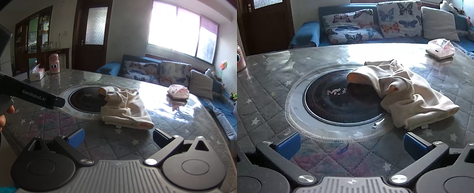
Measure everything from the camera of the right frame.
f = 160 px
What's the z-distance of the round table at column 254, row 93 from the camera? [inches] 15.4 inches
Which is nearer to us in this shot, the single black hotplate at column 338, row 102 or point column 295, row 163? point column 295, row 163
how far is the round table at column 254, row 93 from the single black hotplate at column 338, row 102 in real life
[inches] 9.9 inches
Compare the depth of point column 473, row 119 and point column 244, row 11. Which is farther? point column 244, row 11
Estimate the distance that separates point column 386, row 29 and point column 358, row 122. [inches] 68.8 inches
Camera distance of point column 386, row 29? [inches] 70.5 inches
